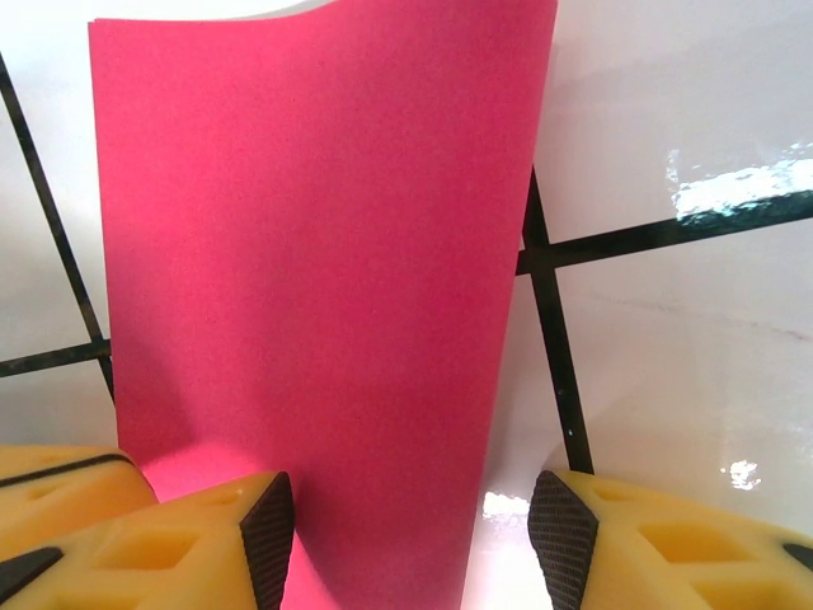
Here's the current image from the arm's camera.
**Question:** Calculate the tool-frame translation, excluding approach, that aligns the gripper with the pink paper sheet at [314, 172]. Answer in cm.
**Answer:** You'd move 1.8 centimetres left and 5.5 centimetres up.

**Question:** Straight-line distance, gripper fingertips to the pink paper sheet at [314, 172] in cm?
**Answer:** 6.1 centimetres, roughly.

